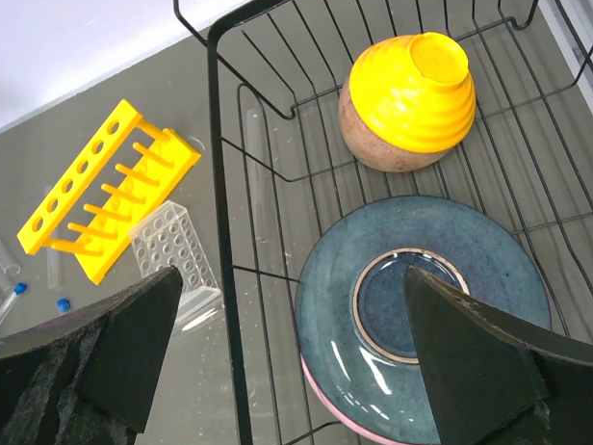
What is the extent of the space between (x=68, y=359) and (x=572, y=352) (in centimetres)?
9.8

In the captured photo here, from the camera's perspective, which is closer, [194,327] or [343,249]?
[343,249]

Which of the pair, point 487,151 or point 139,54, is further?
point 139,54

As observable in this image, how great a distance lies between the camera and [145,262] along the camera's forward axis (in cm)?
47.5

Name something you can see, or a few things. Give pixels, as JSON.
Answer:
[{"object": "yellow rack", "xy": [99, 196]}]

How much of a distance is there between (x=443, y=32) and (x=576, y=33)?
5.00 inches

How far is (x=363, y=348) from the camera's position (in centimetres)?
30.5

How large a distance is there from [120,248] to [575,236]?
0.531 metres

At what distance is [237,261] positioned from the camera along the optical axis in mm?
457

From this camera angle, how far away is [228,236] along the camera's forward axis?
0.964 ft

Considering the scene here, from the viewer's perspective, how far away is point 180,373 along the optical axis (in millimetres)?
448

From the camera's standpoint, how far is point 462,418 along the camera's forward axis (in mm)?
96

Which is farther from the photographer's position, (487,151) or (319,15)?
(319,15)

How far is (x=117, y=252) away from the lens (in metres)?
0.530

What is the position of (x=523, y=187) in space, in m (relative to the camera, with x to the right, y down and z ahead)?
(0.209, -0.032, 0.343)

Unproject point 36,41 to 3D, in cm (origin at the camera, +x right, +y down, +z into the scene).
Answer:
(-42.7, -29.6, 61.8)

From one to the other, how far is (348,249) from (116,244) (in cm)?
35.2

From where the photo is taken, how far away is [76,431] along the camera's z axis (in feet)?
0.262
